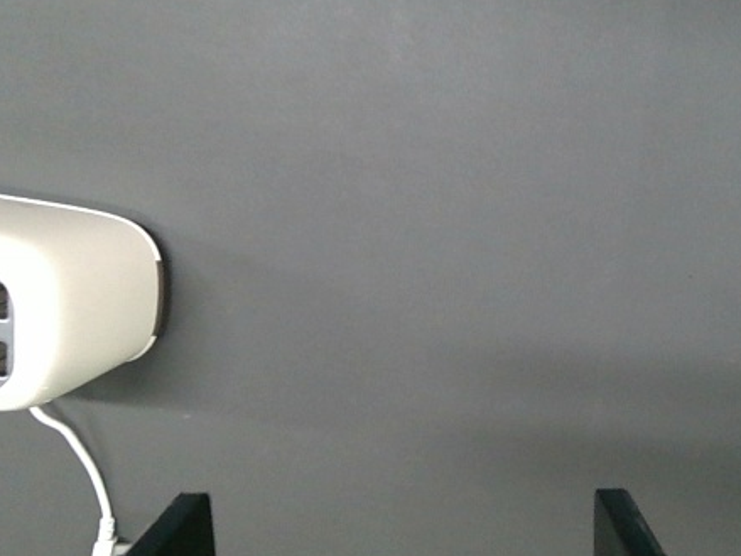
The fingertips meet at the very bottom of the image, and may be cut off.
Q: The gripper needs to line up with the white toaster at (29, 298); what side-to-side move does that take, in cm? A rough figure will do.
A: 27 cm left.
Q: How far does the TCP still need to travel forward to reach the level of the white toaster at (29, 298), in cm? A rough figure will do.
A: Roughly 27 cm.
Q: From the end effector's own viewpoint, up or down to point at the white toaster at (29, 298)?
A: Up.
